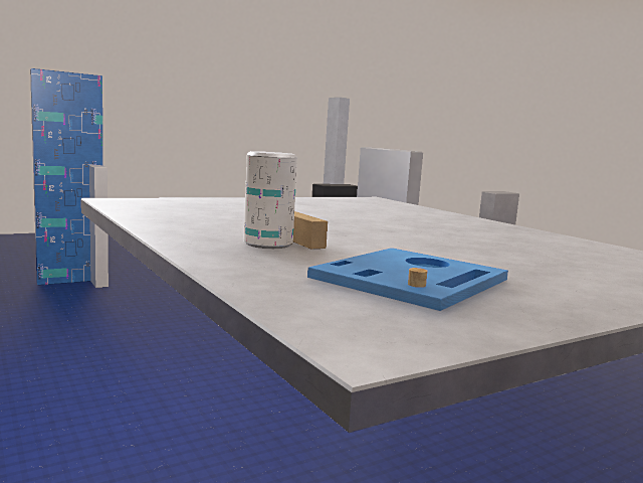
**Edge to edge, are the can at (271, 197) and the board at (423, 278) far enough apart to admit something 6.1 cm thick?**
yes

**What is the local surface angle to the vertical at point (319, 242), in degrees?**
0

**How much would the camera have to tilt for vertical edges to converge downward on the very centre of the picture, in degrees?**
79

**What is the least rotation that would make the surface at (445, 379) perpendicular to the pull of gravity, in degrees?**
90

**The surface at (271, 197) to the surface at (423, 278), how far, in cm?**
25.6

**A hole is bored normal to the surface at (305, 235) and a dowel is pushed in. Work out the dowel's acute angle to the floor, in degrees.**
0

